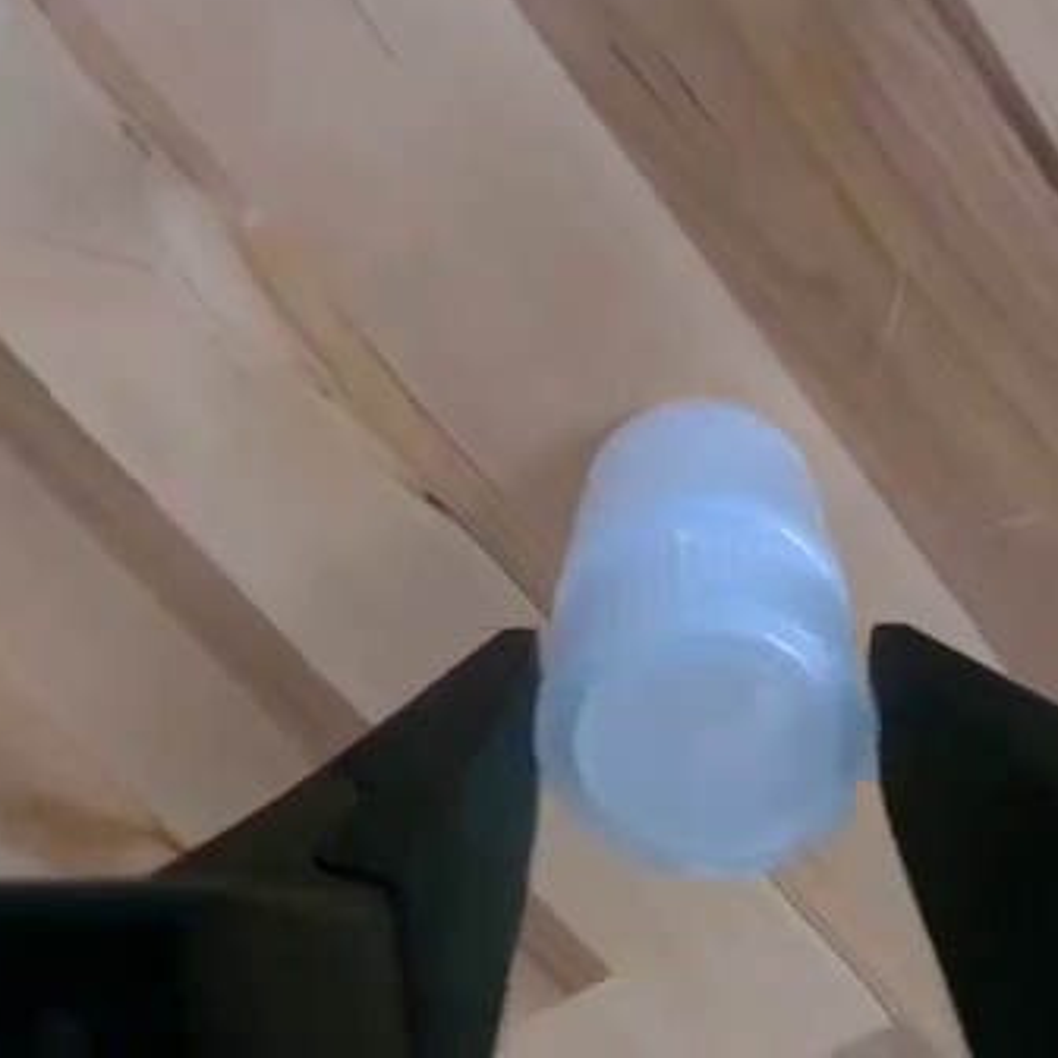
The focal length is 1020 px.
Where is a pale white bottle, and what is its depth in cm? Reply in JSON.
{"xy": [706, 738], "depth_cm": 9.3}
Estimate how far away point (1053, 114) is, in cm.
13.0
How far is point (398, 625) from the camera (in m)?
0.162
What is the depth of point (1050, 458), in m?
0.147
